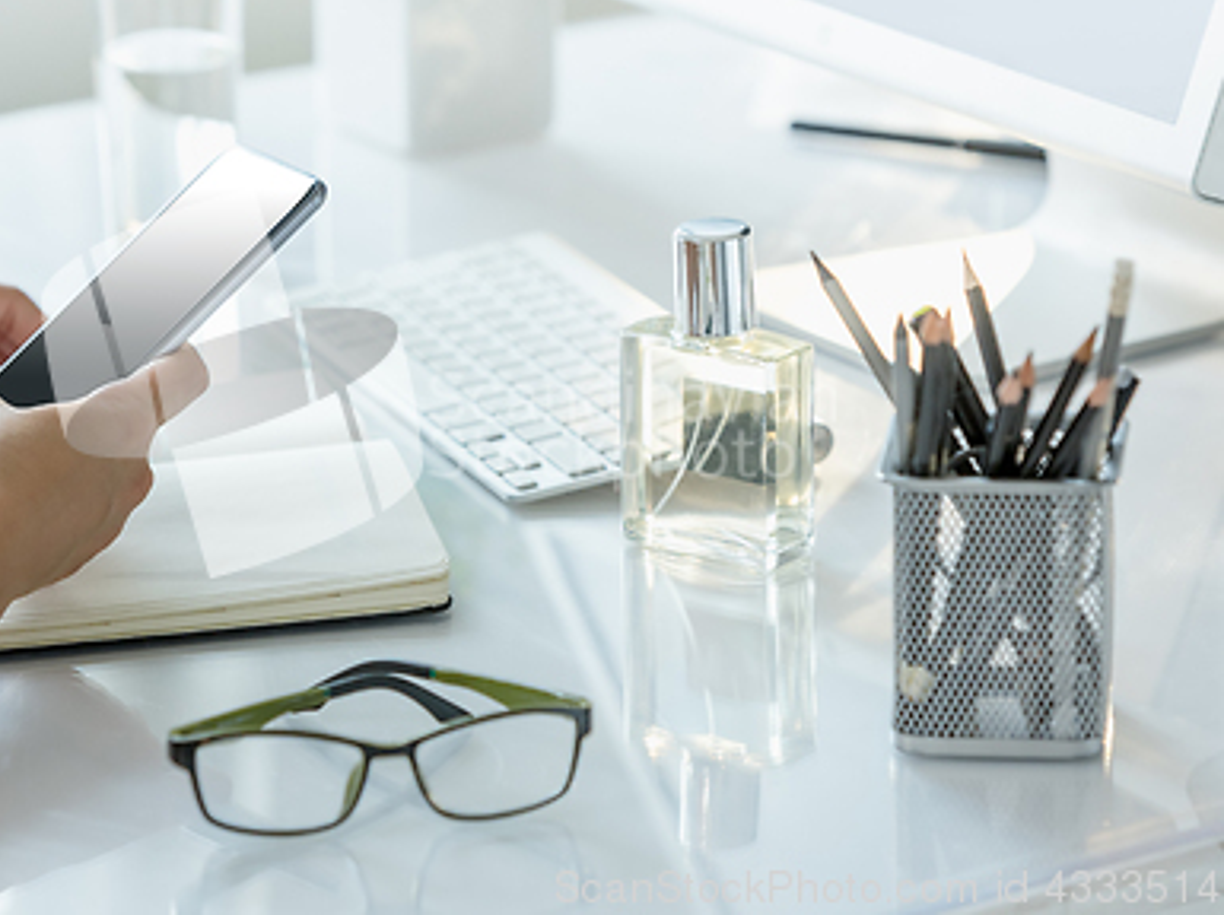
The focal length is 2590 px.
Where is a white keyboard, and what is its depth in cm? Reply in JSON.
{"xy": [510, 360], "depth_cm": 99.1}
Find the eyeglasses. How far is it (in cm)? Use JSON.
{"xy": [338, 767], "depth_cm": 75.8}
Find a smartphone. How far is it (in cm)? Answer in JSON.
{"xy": [163, 281], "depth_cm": 90.5}
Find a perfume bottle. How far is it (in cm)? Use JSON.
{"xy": [716, 417], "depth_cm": 83.6}
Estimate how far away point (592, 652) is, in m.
0.820
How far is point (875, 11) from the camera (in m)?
0.976
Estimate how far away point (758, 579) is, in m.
0.852
